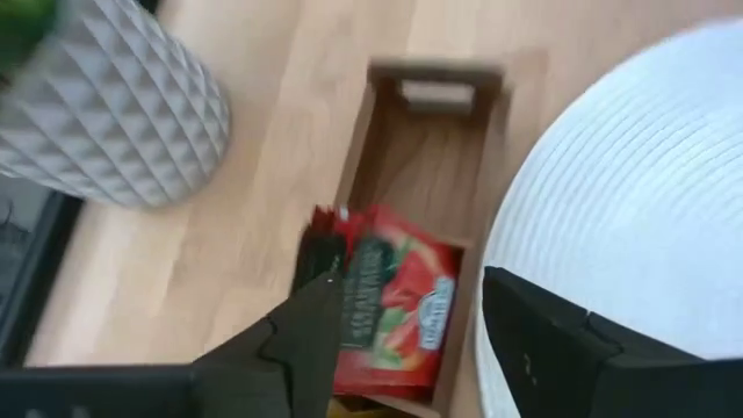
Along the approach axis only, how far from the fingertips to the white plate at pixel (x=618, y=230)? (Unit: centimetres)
8 centimetres.
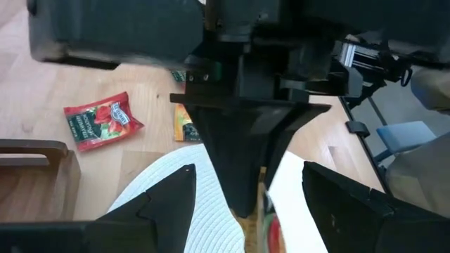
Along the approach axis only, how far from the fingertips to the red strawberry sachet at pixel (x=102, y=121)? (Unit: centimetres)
16 centimetres.
